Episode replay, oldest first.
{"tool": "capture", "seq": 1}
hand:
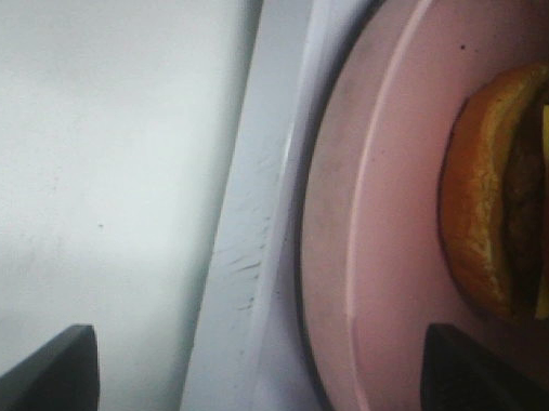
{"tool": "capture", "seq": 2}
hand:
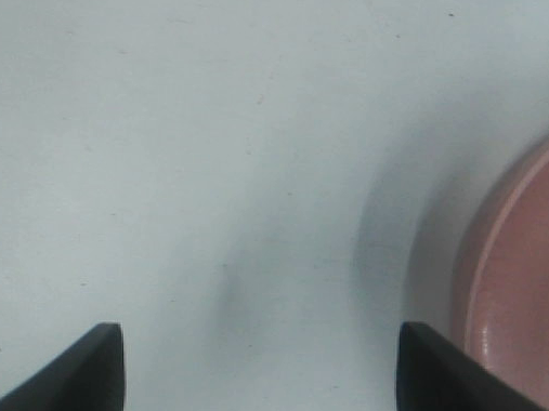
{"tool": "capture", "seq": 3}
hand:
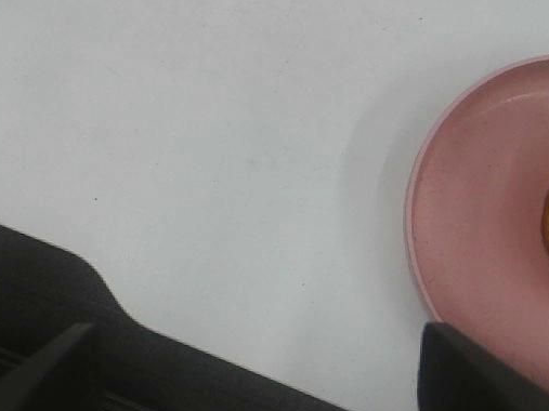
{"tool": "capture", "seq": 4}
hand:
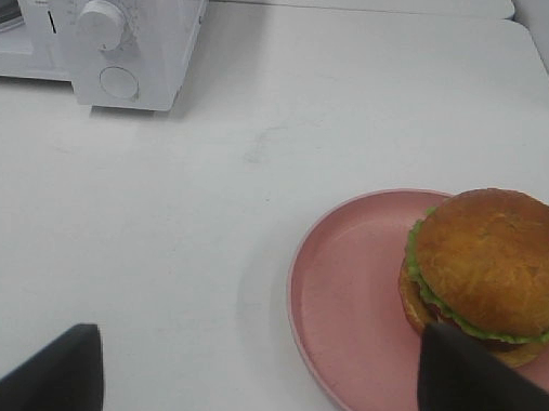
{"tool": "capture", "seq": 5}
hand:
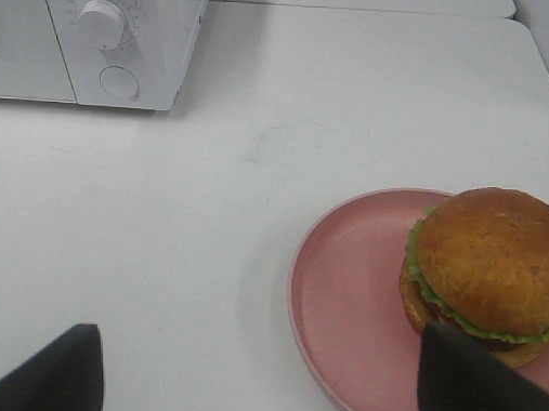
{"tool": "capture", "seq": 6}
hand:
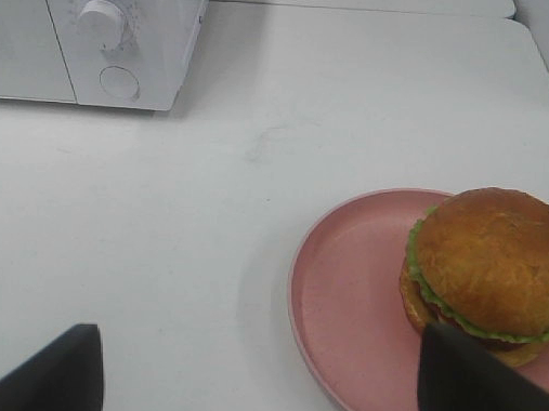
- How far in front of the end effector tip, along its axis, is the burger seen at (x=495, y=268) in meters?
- Projected onto the approach axis, the distance from the fingertips to the burger seen at (x=495, y=268) comes to 0.173 m.
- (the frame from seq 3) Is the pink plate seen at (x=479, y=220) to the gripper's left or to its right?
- The pink plate seen at (x=479, y=220) is positioned to the gripper's right.
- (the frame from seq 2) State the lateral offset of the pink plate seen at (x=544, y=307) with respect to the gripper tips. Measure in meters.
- With respect to the gripper tips, the lateral displacement of the pink plate seen at (x=544, y=307) is 0.125 m right.
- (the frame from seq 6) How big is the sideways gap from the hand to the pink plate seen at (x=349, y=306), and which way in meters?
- The arm's lateral step to align the jaws with the pink plate seen at (x=349, y=306) is 0.068 m right.
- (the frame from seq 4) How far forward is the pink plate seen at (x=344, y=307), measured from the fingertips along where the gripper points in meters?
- Projected onto the approach axis, the distance from the fingertips to the pink plate seen at (x=344, y=307) comes to 0.240 m.
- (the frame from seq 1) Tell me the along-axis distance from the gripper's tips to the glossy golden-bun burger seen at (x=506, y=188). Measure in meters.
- The forward offset of the glossy golden-bun burger seen at (x=506, y=188) from the gripper's fingertips along the approach axis is 0.104 m.
